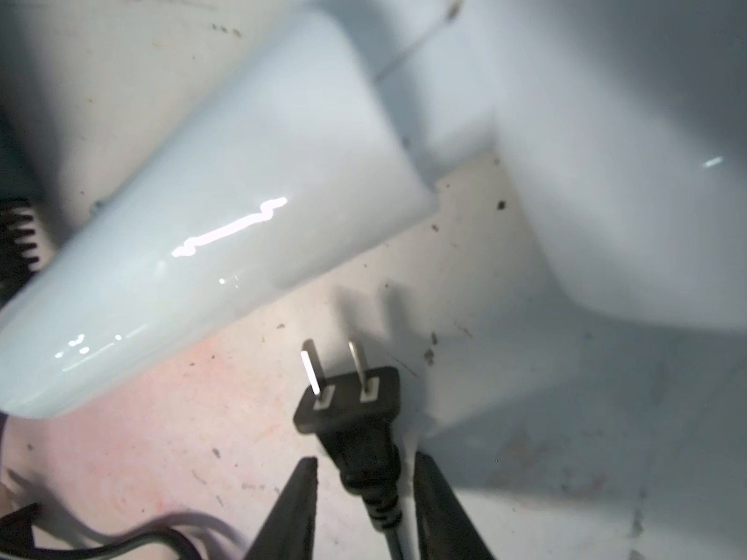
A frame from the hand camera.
to point at the black plug seen at (349, 405) how must the gripper move in left right and up down
(in mm) Roughly is fine. Format: JSON Count right and down as positive.
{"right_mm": -2, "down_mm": -26}
Estimate how far from the lens the black plug seen at (349, 405) is. (in mm) Roughly is fine. Format: JSON
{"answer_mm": 81}
